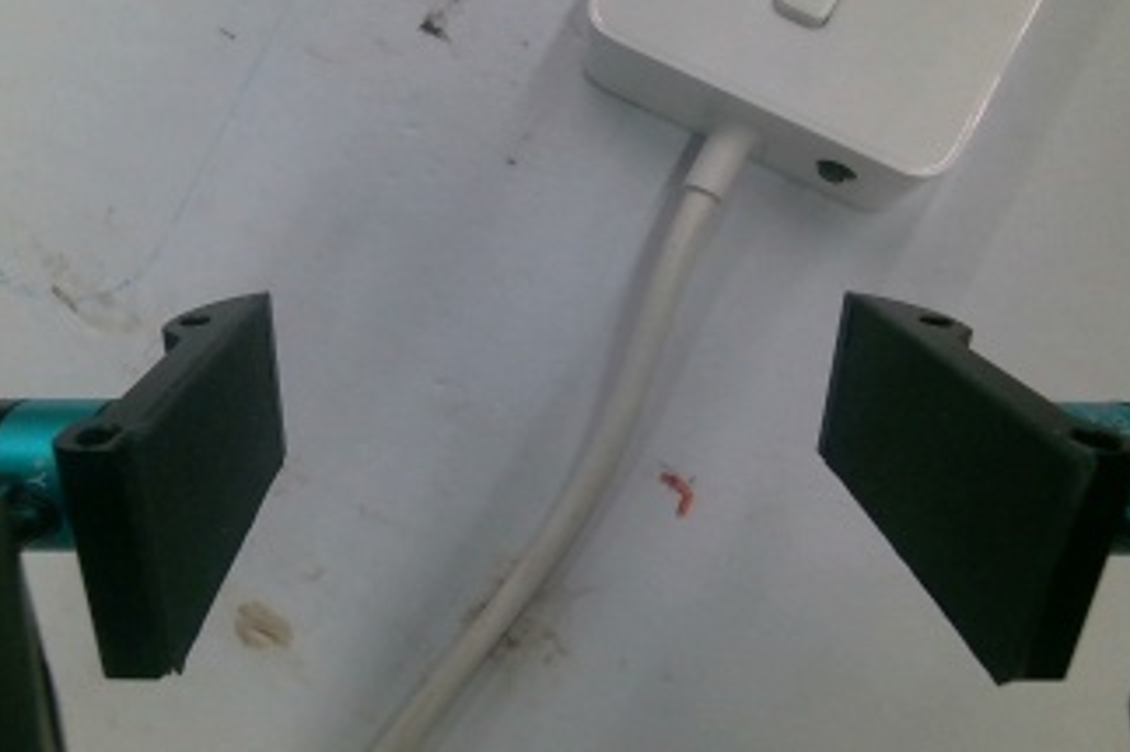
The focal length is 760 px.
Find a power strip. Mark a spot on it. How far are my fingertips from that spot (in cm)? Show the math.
Where the fingertips would meet: pixel (551, 383), depth ≈ 11.4 cm
Power strip: pixel (816, 26), depth ≈ 16.1 cm
Forward = object depth - fingertip depth = 16.1 - 11.4 = 4.7 cm
Right of the fingertips ≈ 6.1 cm
Down from the fingertips ≈ -7.3 cm
Total distance = √(forward² + right² + down²) = √(4.7² + 6.1² + (-7.3)²) = 10.6 cm
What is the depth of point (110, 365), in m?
0.20
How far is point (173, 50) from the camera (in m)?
0.21
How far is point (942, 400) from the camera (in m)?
0.09
